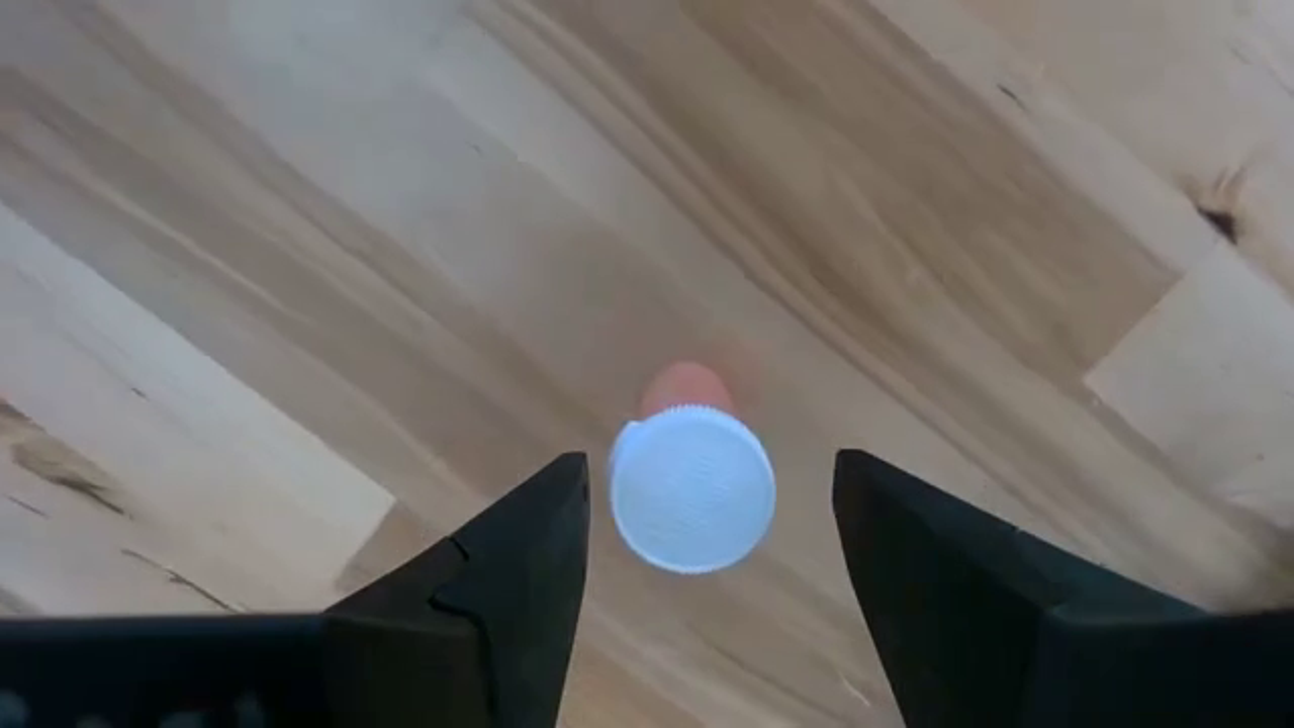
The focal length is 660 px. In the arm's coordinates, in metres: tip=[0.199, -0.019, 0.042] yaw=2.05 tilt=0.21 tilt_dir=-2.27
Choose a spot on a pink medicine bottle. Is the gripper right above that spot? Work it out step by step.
Pink medicine bottle: pixel (688, 482)
Going straight down, the gripper lands at: (722, 476)
Error right in the picture ~ -0.006 m
Error up in the picture ~ 0.002 m
Picture right, in the arm's axes = (cos(yaw), sin(yaw)) = (cos(2.05), sin(2.05)) = (-0.461, 0.887)
Picture up, in the arm's axes = (-sin(yaw), cos(yaw)) = (-0.887, -0.461)
Move = error right * picture right + error up * picture up = -0.006 * (-0.461, 0.887) + 0.002 * (-0.887, -0.461) = (0.001, -0.006) m
Target = tip + move = (0.199, -0.019) + (0.001, -0.006) = (0.200, -0.025) m
Length of the move = sqrt(0.001**2 + (-0.006)**2) = 0.006 m
Lined up (within 0.02 m)? 0.006 < 0.02, so yes
